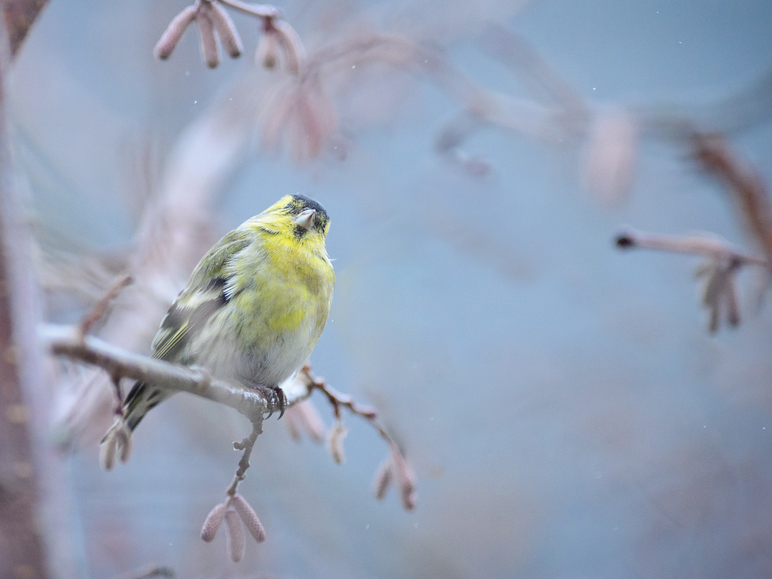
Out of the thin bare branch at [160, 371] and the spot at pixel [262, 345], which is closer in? thin bare branch at [160, 371]
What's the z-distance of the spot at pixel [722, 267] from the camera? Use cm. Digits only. 39.0
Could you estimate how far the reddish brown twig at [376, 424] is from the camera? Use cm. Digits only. 35.0
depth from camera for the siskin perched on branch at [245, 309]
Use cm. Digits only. 38.2
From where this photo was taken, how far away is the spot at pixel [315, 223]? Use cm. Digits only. 38.2
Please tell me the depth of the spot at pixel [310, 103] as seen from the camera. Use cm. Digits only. 40.8
